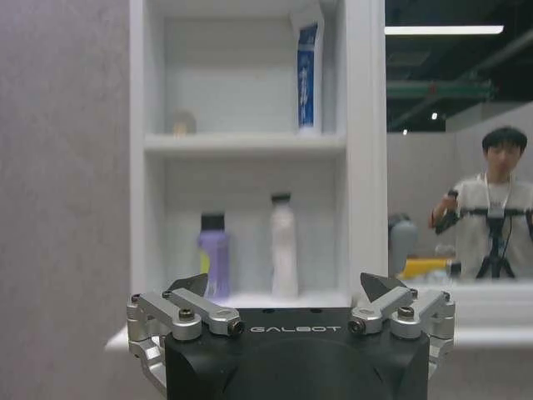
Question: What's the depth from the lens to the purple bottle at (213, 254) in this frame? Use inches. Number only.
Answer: 17.9

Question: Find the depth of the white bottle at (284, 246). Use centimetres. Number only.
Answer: 45.9

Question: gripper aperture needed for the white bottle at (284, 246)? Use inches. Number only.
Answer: 1.3

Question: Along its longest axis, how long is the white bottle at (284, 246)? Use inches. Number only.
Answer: 5.7

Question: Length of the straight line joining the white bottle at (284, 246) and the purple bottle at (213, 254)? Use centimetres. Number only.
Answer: 9.9

